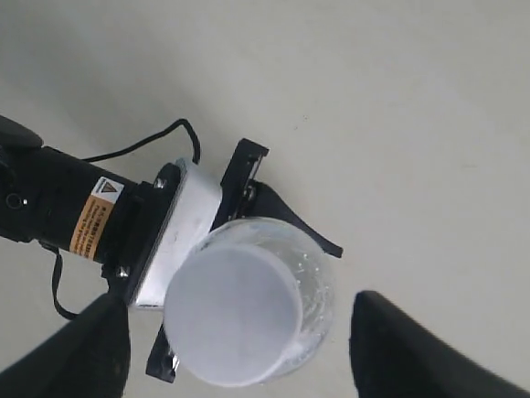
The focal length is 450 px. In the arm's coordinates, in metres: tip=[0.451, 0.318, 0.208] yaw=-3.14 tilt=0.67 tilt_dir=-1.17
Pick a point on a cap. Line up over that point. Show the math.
Cap: at (233, 315)
Where the gripper would land: (242, 328)
Gap right in the picture ≈ -0.001 m
Gap up in the picture ≈ 0.003 m
Picture right, in the arm's axes = (cos(yaw), sin(yaw)) = (cos(-3.14), sin(-3.14)) = (-1.000, -0.002)
Picture up, in the arm's axes = (-sin(yaw), cos(yaw)) = (0.002, -1.000)
Move = gap right · picture right + gap up · picture up = -0.001 · (-1.000, -0.002) + 0.003 · (0.002, -1.000) = (0.001, -0.003) m
Target = tip + move = (0.451, 0.318) + (0.001, -0.003) = (0.452, 0.315) m
Length of the move = √(0.001² + (-0.003)²) = 0.003 m
Lined up already (within 0.02 m)? 0.003 < 0.02, so yes
